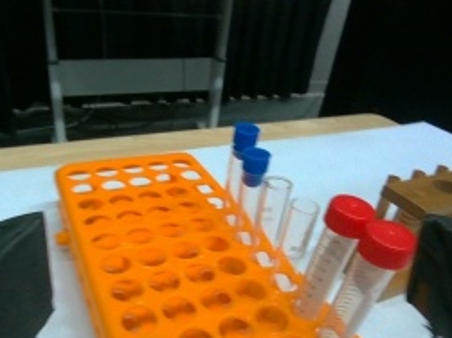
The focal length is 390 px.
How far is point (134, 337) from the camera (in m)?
0.193
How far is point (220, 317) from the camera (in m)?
0.209
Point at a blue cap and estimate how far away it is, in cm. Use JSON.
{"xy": [247, 130], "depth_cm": 24.3}
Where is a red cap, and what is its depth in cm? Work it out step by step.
Position in the image: (350, 213)
Edge pixels: (328, 206), (365, 224)
Size in pixels = √((365 − 328)² + (224 − 206)²) = 41 px
Physical size ≈ 1.7 cm
Distance from the camera = focal length × physical size / size in pixels = 390 × 1.7 / 41 = 16.2 cm
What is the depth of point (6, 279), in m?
0.074
